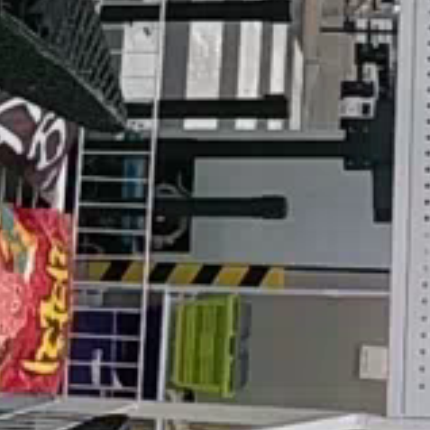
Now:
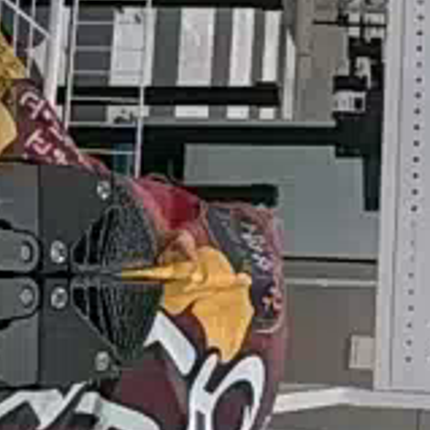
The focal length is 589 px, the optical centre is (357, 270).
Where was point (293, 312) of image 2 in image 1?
[303, 323]
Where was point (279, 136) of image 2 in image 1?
[289, 149]
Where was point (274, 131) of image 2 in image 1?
[283, 144]
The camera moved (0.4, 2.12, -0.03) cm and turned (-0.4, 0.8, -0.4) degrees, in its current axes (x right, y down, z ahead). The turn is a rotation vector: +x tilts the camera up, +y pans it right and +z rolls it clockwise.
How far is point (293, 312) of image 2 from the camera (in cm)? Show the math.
In image 1: (303, 323)
Lens distortion: small
Corrected for the turn = (303, 323) rotated by (0.4, -0.8, 0.4) degrees = (294, 319)
Disparity in y = 319 - 312 = 7 px, too small to triangulate
Estimated depth: about 228.6 cm
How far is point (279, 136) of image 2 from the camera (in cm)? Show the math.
In image 1: (289, 149)
Lens distortion: small
Corrected for the turn = (289, 149) rotated by (0.4, -0.8, 0.4) degrees = (281, 144)
Disparity in y = 144 - 136 = 8 px, too small to triangulate
Estimated depth: about 155.0 cm
